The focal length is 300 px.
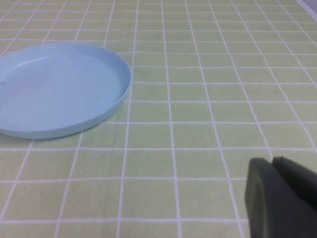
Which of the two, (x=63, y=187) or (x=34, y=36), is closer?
(x=63, y=187)

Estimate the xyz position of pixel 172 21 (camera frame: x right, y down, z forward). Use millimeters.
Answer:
(28, -198, 574)

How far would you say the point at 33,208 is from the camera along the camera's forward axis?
0.27m

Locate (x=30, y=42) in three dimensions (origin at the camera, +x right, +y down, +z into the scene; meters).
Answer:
(-0.209, -0.137, 0.501)

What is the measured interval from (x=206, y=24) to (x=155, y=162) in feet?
1.18

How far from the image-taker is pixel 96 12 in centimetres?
59.8

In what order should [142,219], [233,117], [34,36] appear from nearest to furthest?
[142,219], [233,117], [34,36]

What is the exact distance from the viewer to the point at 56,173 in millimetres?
299

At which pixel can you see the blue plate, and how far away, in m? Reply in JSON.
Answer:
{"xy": [59, 90], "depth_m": 0.402}

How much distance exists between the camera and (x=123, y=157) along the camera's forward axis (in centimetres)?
31.7

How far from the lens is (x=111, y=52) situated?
0.45 m

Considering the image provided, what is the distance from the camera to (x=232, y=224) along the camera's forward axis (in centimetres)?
26.1

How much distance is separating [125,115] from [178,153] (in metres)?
0.09

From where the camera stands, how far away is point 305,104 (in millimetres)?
390

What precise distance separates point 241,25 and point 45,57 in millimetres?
354

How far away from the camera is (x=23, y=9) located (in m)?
0.60

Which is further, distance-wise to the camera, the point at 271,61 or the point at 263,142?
the point at 271,61
